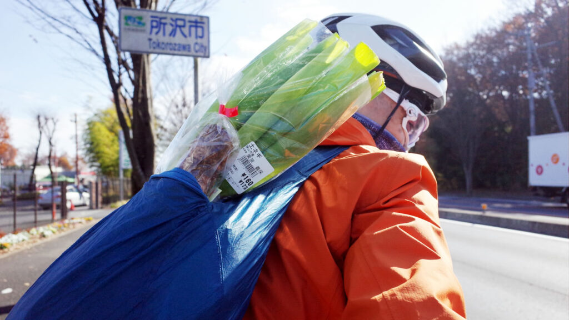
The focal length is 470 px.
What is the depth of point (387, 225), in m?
0.940
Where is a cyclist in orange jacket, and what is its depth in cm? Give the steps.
Position in the image: (370, 203)
Endpoints: (342, 316), (408, 29)
Size in the image = √((408 − 342)² + (316 − 29)²) = 294 px
Real size ≈ 62.0 cm
Distance = focal length × real size / size in the image = 470 × 62.0 / 294 = 99.1 cm
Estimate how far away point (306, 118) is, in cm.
102.7
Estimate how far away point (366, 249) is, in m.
0.929
